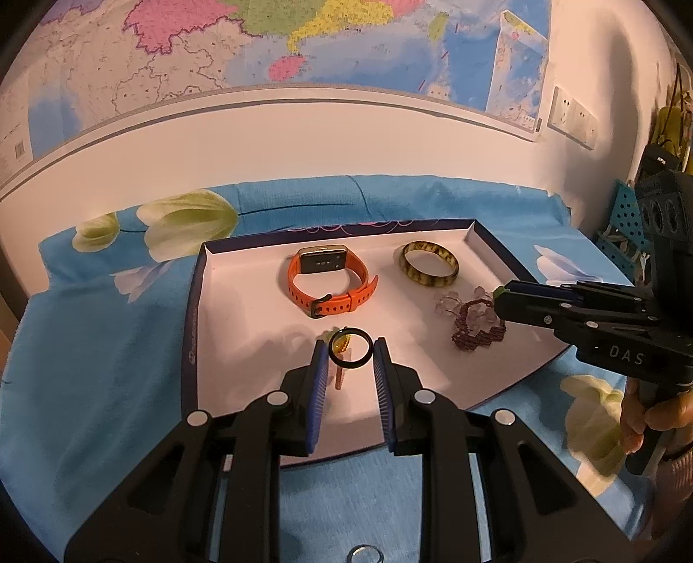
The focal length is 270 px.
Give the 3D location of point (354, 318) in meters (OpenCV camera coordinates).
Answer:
(0.005, 0.031, 0.203)

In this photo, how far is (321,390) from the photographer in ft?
0.314

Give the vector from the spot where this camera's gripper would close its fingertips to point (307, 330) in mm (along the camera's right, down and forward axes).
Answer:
(-30, 3, 60)

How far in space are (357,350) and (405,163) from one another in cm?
25.3

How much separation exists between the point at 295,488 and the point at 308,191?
279mm

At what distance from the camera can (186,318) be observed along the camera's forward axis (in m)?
0.152

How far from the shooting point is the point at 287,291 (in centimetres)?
21.6

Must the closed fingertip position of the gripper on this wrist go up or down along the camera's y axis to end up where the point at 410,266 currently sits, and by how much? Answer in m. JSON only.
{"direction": "up", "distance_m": 0.047}

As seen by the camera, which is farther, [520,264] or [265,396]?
[520,264]

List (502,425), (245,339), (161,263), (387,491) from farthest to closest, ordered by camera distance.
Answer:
(161,263) > (245,339) > (387,491) > (502,425)

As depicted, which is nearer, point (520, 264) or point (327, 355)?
point (327, 355)

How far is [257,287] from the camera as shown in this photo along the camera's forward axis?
0.215 metres

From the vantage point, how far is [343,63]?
0.214m

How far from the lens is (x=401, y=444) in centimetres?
6.6

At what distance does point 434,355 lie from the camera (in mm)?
185

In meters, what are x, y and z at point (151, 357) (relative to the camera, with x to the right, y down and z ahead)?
(-0.147, 0.059, 0.152)

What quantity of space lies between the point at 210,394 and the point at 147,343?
0.245 feet

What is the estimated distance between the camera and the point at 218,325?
0.602ft

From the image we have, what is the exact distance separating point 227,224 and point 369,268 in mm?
168

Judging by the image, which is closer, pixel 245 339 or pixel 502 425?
pixel 502 425

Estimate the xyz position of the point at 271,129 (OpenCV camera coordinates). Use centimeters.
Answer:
(-8.3, -16.0, 24.6)

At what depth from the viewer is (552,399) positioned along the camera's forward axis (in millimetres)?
155

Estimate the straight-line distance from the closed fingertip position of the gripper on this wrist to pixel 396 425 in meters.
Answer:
0.062

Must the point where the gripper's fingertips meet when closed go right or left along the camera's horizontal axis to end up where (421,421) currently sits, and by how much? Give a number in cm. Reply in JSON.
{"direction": "right", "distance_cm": 2.3}

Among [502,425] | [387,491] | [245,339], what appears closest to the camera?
[502,425]

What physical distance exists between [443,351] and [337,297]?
91mm

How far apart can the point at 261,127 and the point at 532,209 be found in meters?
0.487
